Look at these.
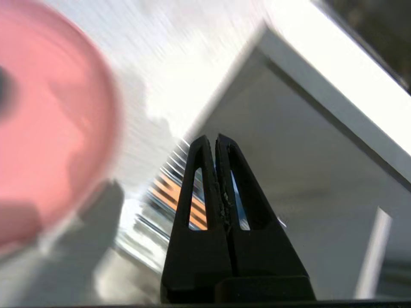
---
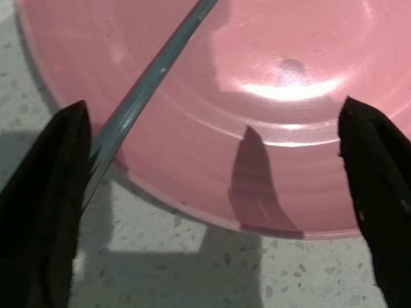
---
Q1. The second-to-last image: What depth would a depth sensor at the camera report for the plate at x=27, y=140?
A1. 0.216 meters.

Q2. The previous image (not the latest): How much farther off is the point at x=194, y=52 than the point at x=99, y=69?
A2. 0.060 meters.

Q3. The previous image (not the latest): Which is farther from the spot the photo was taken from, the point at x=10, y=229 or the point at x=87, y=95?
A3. The point at x=87, y=95.

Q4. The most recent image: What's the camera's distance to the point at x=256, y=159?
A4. 0.163 meters.

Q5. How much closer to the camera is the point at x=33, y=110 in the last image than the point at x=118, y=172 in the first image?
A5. 0.071 meters.

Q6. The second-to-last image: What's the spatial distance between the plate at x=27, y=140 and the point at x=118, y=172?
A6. 0.076 meters.

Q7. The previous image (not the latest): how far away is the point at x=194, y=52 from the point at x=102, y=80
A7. 0.109 meters.

